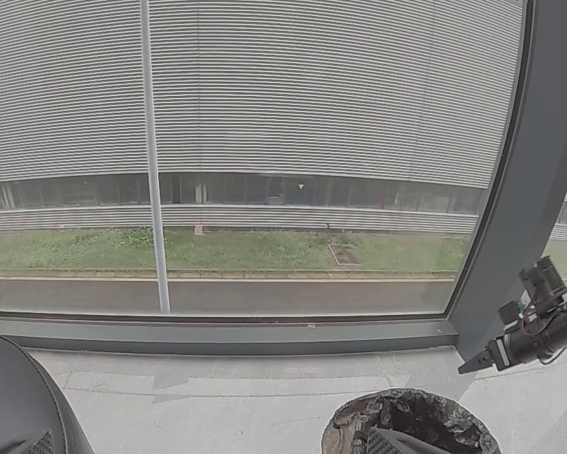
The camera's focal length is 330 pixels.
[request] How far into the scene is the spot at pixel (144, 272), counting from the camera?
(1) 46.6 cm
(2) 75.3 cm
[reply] 2
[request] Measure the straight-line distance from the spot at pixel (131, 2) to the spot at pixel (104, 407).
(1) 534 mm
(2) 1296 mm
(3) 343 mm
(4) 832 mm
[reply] 4
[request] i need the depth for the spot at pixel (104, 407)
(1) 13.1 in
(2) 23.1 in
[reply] 2
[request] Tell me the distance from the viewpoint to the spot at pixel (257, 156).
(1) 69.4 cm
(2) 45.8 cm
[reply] 1
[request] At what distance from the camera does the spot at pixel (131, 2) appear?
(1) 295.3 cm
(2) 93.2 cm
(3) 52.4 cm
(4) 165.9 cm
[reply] 3
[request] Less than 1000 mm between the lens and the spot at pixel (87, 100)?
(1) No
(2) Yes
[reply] 2
